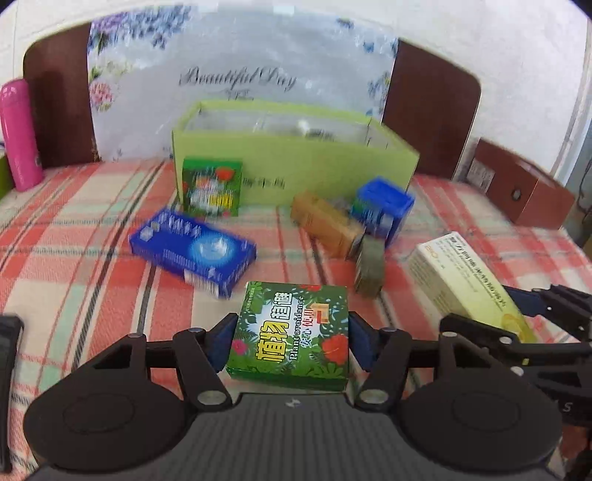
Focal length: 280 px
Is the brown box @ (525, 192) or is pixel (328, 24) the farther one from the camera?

the brown box @ (525, 192)

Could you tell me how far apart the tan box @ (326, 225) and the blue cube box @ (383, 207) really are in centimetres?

6.1 cm

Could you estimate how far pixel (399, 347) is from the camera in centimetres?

8.5 cm

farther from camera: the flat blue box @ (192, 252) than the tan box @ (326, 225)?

no

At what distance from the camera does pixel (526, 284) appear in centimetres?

29.0 cm

